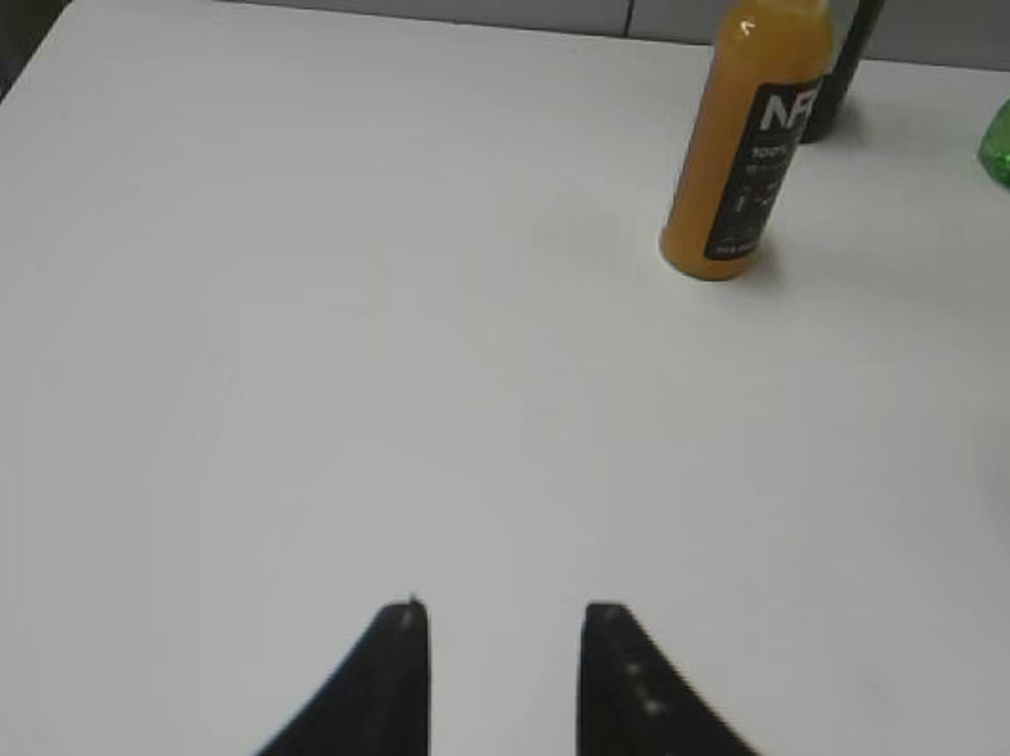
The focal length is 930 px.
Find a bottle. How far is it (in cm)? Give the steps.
Location: (772, 42)
Edges: (696, 117), (793, 149)
Size in the image = sqrt((793 - 696)^2 + (149 - 117)^2) = 102 px
Physical size: about 4.6 cm
Distance = focal length * physical size / size in the image = 930 * 4.6 / 102 = 41.9 cm
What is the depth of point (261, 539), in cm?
37.5
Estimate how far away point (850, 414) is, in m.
0.426
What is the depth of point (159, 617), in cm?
35.2
